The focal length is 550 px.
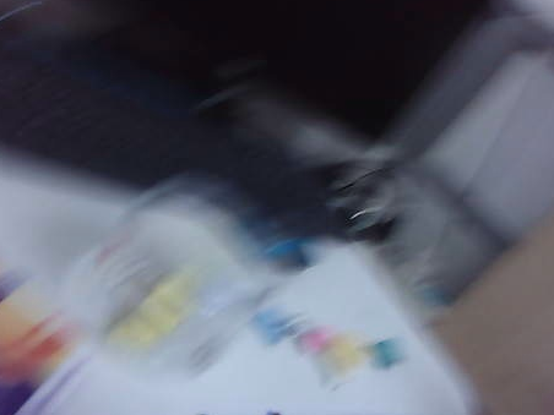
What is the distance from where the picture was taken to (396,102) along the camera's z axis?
0.730m

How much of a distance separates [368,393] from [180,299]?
170 millimetres

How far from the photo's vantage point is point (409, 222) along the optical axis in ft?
3.109

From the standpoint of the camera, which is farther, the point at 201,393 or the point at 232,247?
the point at 232,247

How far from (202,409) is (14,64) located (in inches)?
10.78

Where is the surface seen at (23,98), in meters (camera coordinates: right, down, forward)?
(-0.171, -0.074, 0.385)

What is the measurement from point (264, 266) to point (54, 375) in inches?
9.35

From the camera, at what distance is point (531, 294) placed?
686 mm

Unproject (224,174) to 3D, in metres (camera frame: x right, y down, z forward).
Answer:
(-0.048, -0.031, 0.515)

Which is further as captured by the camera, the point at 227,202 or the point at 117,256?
the point at 227,202

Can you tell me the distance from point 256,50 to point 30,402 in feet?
1.417

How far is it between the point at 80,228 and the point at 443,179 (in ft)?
2.430

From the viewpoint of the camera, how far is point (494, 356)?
697 millimetres

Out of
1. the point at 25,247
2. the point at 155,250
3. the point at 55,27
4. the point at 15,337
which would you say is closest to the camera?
the point at 15,337

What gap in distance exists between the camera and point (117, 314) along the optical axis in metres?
0.325

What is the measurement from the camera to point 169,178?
1.475 feet

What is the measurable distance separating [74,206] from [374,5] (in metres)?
0.401

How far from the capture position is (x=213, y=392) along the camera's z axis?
32.6cm

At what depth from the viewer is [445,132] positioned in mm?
987

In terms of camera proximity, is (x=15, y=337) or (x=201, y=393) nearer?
(x=15, y=337)

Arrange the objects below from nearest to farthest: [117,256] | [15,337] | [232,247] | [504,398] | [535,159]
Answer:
[15,337] < [117,256] < [232,247] < [504,398] < [535,159]

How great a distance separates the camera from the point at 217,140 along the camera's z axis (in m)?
0.553

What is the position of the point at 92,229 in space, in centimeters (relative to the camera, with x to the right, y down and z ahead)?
(-12.1, 1.5, 37.1)
